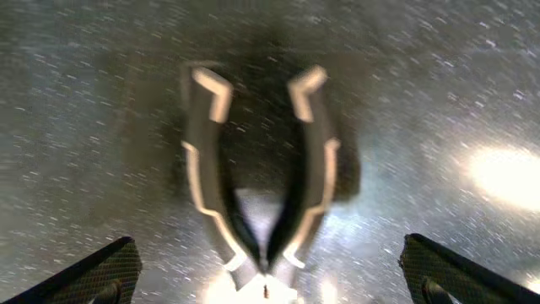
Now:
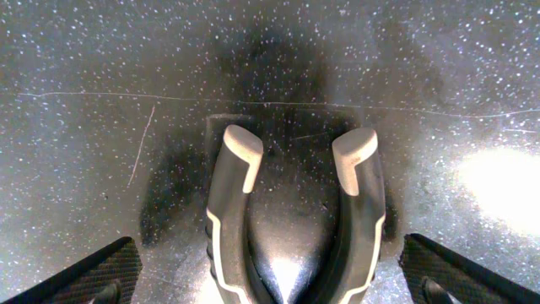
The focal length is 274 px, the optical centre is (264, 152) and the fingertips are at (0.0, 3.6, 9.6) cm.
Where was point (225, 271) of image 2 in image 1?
[204, 196]
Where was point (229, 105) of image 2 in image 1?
[199, 52]
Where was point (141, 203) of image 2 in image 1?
[129, 145]
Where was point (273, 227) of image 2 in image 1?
[245, 165]
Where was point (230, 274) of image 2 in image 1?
[209, 200]
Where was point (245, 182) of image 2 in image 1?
[212, 111]
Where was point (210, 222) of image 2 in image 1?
[187, 151]
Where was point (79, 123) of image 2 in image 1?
[69, 73]
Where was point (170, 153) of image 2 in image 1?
[151, 97]
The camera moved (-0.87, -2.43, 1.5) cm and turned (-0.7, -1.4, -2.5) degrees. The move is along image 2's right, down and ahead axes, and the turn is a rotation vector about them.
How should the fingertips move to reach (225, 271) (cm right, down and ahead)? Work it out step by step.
Match in image 1: (204, 196)
Lens distortion: small
With the camera's turn undone = (204, 196) rotated by (0.7, 1.4, 2.5) degrees = (209, 190)
Parallax in y = 190 - 271 = -81 px
Pixels from centre = 190 - 152 = 38 px
Depth = (focal length · move down - pixels from centre · move ahead) / parallax = (274 · (-2.43) - 38 · 1.5) / (-81) = (-665.82 - 57) / (-81) = -722.82 / (-81) = 8.9 cm
Right of the camera = (x - centre x) · depth / focal length = (225 - 264) · 8.9 / 274 = -1.3 cm
Down from the camera = (y - centre y) · depth / focal length = (271 - 152) · 8.9 / 274 = 3.9 cm
From the fingertips = (right, down, depth) - fingertips = (-1.3, 3.9, 8.9) - (0.0, 3.6, 9.6) = (-1.3, 0.3, -0.7) cm
Between the fingers? yes
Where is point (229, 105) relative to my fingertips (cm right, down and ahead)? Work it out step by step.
Match in image 1: (199, 52)
Lens distortion: small
With the camera's turn undone = (199, 52) rotated by (0.7, 1.4, 2.5) degrees = (210, 46)
Parallax in y = 46 - 105 = -59 px
Pixels from centre = 46 - 152 = -106 px
Depth = (focal length · move down - pixels from centre · move ahead) / parallax = (274 · (-2.43) - (-106) · 1.5) / (-59) = (-665.82 - (-159)) / (-59) = -506.82 / (-59) = 8.6 cm
Right of the camera = (x - centre x) · depth / focal length = (229 - 264) · 8.6 / 274 = -1.1 cm
Down from the camera = (y - centre y) · depth / focal length = (105 - 152) · 8.6 / 274 = -1.5 cm
From the fingertips = (right, down, depth) - fingertips = (-1.1, -1.5, 8.6) - (0.0, 3.6, 9.6) = (-1.1, -5.1, -1.0) cm
Between the fingers? no
